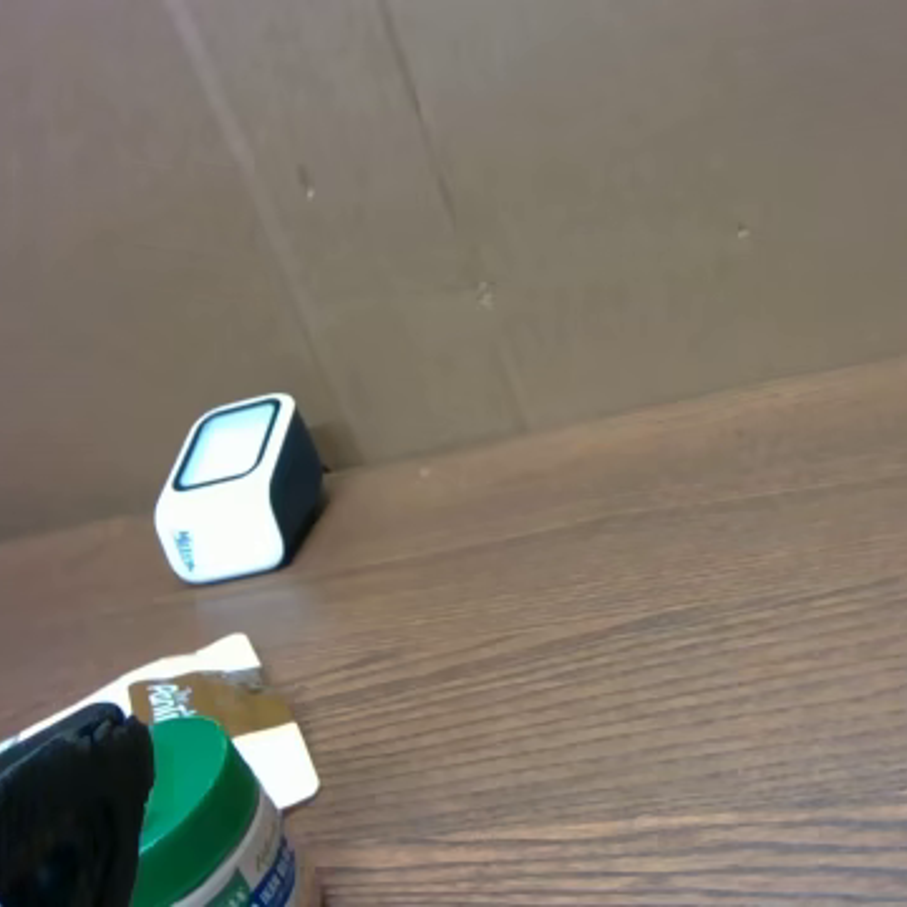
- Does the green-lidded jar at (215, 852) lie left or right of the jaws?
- Left, that's it.
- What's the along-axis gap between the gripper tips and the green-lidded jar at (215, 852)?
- 10.6 cm.
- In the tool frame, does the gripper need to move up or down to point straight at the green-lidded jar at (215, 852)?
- The gripper should go down.
